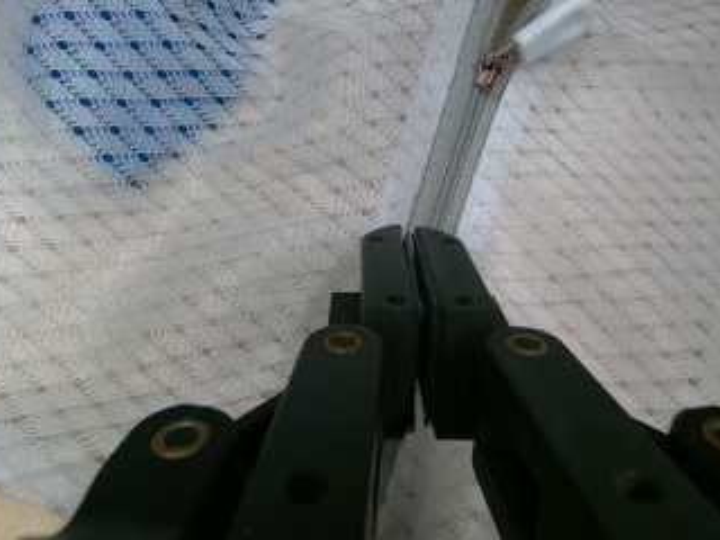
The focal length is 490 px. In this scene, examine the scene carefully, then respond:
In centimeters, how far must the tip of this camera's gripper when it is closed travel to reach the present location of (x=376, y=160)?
2.9

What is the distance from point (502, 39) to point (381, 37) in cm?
2.9

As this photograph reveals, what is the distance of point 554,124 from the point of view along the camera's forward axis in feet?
0.404

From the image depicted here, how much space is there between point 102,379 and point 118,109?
60mm

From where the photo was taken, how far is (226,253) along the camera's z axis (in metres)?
0.111

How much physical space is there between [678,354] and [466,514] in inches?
2.41

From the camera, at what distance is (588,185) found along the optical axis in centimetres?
12.0

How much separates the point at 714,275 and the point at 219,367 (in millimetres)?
119

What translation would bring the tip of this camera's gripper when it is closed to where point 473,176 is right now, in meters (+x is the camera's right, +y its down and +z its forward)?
(0.015, -0.025, 0.007)

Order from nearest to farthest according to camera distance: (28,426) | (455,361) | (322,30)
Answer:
1. (455,361)
2. (28,426)
3. (322,30)

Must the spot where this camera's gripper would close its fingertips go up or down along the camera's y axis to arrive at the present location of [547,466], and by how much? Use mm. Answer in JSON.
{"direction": "down", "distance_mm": 17}

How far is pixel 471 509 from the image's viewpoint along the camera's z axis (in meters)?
0.099

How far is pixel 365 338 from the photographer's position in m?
0.064

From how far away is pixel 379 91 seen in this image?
0.383ft

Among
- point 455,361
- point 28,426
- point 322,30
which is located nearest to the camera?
point 455,361

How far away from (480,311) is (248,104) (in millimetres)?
81

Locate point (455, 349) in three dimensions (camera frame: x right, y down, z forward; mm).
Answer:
(14, 11, 69)

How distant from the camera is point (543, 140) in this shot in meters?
0.122

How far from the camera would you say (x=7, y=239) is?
109 mm

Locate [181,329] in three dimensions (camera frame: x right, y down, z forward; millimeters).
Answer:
(-39, 13, 107)

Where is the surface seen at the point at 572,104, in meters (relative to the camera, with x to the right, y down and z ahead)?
(0.055, -0.043, 0.125)

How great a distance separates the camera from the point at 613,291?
0.373 ft

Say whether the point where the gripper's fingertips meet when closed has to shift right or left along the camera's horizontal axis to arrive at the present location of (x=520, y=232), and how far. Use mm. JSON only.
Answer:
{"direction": "right", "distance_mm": 26}

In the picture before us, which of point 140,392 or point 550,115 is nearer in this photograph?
point 140,392

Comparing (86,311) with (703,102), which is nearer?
(86,311)

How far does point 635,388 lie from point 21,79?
0.506ft

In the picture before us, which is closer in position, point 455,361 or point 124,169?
point 455,361
